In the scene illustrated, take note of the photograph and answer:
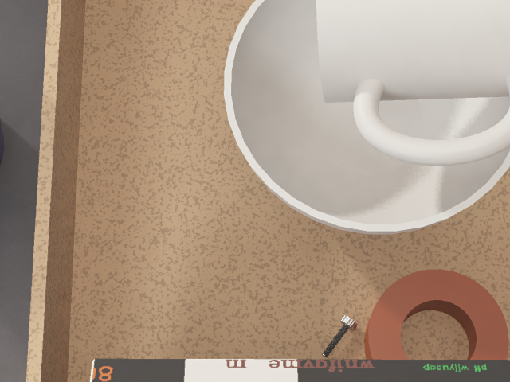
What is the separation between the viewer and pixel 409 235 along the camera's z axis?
1.888ft

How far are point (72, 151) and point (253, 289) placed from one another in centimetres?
10.0

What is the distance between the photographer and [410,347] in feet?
1.835

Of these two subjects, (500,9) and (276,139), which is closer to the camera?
(500,9)

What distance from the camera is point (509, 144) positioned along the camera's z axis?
0.489 metres

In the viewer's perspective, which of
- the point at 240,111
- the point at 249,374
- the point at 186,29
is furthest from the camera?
the point at 186,29

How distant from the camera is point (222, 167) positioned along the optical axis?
58.5cm

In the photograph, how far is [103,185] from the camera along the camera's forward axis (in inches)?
22.90

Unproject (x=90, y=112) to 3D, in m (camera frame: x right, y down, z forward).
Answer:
(-0.076, -0.036, 0.593)

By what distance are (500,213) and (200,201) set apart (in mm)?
135

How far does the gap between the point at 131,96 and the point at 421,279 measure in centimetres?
15.9

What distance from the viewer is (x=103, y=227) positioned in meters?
0.575

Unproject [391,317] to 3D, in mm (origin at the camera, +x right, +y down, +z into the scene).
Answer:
(58, 54, 544)

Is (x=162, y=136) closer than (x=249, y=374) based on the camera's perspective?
No

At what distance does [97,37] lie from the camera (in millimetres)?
605

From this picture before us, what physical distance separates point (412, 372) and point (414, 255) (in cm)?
10.8

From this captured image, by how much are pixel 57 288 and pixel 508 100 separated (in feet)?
0.686

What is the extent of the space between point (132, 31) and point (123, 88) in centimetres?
2.9

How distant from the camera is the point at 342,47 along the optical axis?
0.499m

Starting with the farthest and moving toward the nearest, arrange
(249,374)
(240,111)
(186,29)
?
1. (186,29)
2. (240,111)
3. (249,374)

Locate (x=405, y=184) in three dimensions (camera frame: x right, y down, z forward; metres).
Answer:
(0.067, -0.003, 0.578)

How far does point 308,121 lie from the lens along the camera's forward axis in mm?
588
